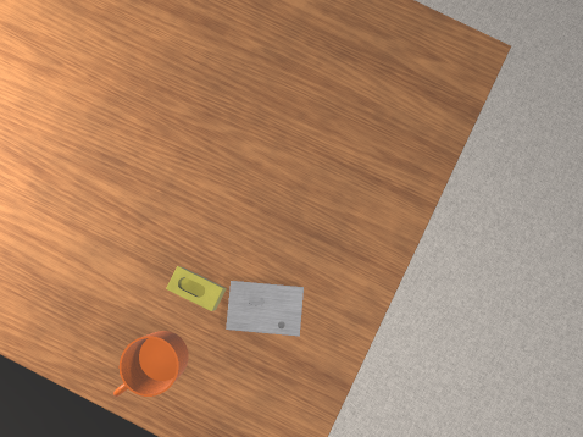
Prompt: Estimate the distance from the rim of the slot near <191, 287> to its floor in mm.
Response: 23mm

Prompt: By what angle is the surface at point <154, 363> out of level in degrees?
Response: 0°

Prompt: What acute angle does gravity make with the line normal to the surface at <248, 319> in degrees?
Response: 0°

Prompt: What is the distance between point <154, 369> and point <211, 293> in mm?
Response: 169mm

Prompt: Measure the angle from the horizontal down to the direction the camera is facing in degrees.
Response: 79°

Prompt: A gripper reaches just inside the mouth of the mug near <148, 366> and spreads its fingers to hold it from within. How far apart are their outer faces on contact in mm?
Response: 79mm

